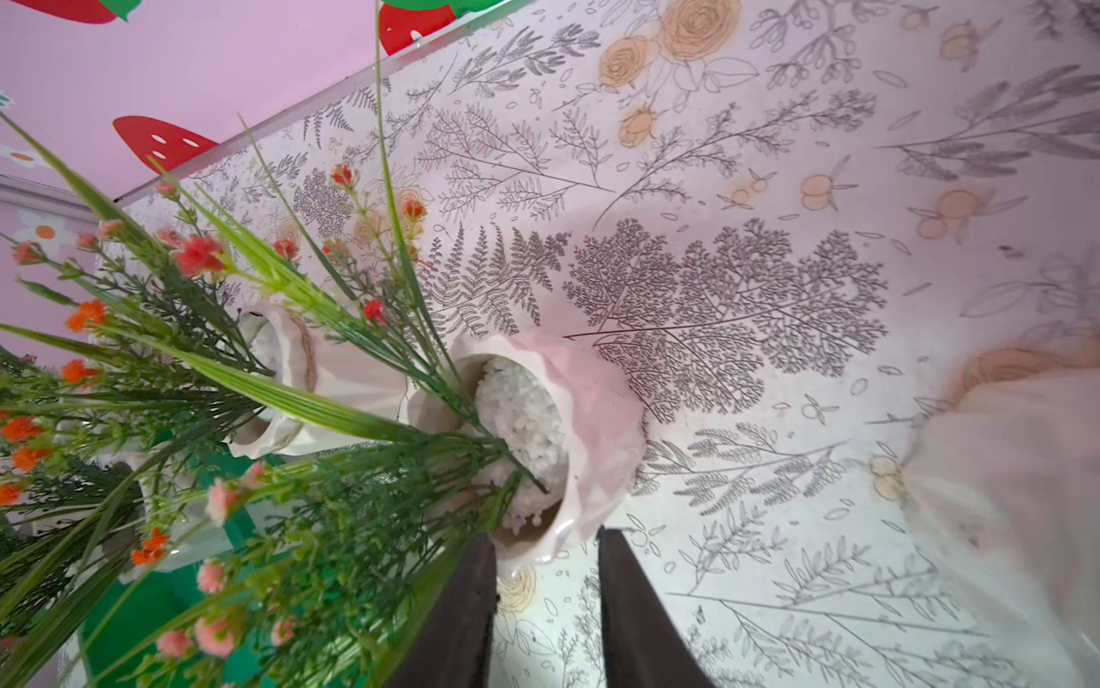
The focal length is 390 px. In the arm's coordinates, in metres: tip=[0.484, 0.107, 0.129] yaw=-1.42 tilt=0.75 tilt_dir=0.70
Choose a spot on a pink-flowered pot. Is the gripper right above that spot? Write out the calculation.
Pink-flowered pot: pixel (594, 429)
Going straight down, the gripper lands at: (614, 501)
Gap right in the image ≈ -0.003 m
Gap up in the image ≈ 0.027 m
Image right, in the arm's axes = (cos(yaw), sin(yaw)) = (cos(-1.42), sin(-1.42)) = (0.150, -0.989)
Image up, in the arm's axes = (-sin(yaw), cos(yaw)) = (0.989, 0.150)
Move = gap right * image right + gap up * image up = -0.003 * (0.150, -0.989) + 0.027 * (0.989, 0.150) = (0.026, 0.007) m
Goal = tip + move = (0.484, 0.107) + (0.026, 0.007) = (0.510, 0.114) m
Distance to move = sqrt(0.026^2 + 0.007^2) = 0.027 m
Lined up (within 0.02 m)? 0.027 >= 0.02, so no
